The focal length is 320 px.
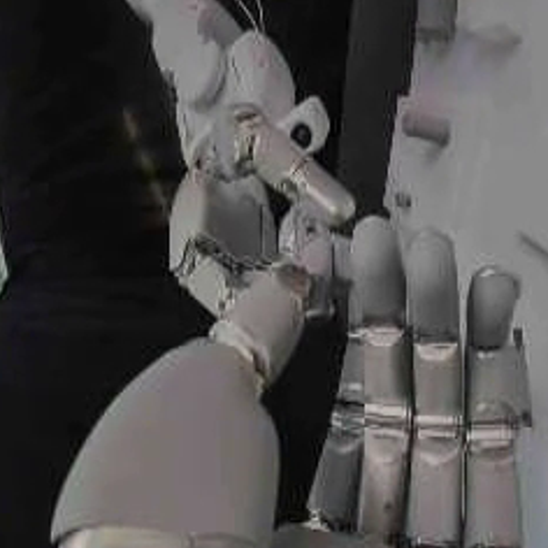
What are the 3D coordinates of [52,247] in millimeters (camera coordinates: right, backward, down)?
(-1131, -1402, -152)

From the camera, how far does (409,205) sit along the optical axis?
281 millimetres

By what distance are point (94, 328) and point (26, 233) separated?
0.715 meters

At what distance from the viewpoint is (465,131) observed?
7.57 inches

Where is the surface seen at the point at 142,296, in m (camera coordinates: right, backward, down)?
(-0.591, -1.356, 0.065)

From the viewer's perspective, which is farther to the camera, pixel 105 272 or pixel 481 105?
pixel 105 272

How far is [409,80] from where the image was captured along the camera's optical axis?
1.023ft

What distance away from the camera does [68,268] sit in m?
1.464

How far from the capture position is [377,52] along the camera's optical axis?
42.6cm

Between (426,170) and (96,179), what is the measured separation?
1371 millimetres

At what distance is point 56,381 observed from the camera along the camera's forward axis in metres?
0.875

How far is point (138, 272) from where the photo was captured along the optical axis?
4.899 ft

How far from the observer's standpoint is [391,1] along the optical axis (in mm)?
363

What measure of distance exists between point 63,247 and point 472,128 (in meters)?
1.706

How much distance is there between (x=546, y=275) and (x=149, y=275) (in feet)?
5.141

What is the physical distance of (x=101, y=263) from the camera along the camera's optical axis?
1.458 m

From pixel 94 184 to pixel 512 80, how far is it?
146.4 cm

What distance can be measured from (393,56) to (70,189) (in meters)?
1.398

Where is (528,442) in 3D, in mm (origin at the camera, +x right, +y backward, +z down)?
(140, -126, 68)
